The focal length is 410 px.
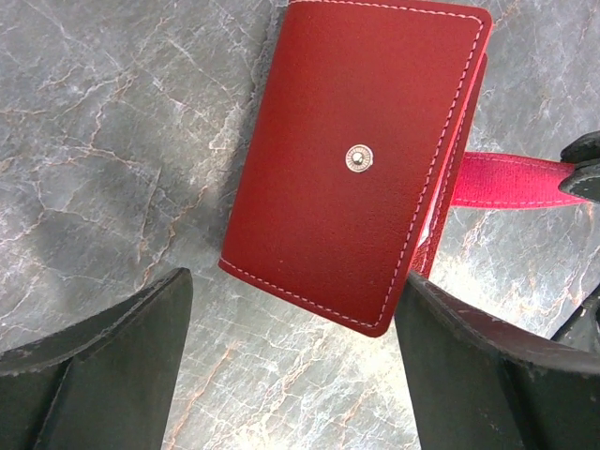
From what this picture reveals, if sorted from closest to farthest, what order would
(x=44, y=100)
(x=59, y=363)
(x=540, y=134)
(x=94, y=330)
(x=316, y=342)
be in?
(x=59, y=363)
(x=94, y=330)
(x=44, y=100)
(x=316, y=342)
(x=540, y=134)

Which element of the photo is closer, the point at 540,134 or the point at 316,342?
the point at 316,342

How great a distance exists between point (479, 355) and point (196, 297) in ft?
0.38

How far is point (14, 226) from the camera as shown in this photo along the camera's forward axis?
132 mm

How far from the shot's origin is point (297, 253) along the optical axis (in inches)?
5.37

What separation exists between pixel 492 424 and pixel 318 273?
7.0 centimetres

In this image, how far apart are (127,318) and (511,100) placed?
0.722 feet

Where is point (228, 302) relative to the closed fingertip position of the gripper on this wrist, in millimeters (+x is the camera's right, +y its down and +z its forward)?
(-27, 14, 22)

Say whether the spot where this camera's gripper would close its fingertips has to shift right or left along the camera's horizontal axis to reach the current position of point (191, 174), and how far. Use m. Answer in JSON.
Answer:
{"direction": "left", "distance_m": 0.038}

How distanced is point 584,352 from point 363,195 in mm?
71

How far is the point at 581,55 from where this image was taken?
0.24m

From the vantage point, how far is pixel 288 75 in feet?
0.47

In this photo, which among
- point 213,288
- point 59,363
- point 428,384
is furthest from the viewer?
point 213,288

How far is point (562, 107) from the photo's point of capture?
0.791 ft

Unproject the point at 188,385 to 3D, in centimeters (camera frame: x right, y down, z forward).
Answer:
(-4.8, 6.9, 17.1)

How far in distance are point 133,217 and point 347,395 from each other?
5.56 inches

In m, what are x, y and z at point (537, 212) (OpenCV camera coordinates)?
(0.146, -0.008, 0.250)

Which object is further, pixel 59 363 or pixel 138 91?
pixel 138 91

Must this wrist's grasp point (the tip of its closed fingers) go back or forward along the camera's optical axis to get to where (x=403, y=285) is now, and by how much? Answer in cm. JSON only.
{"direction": "back", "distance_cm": 2.3}

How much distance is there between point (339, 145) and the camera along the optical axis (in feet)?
0.43

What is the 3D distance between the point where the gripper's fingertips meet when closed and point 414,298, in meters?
0.05

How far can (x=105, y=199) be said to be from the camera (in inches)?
5.61

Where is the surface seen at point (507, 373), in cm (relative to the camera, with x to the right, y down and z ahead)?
(3.5, 2.5, 6.8)

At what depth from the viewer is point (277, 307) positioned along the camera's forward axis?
0.18 metres

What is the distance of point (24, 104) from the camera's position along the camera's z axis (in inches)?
4.99

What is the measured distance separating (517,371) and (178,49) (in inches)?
5.52
